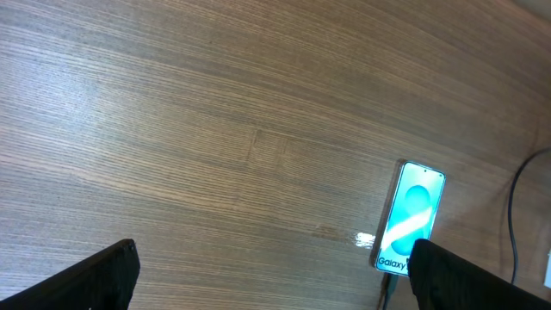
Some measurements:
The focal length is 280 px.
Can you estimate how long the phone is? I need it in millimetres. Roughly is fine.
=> 146 millimetres
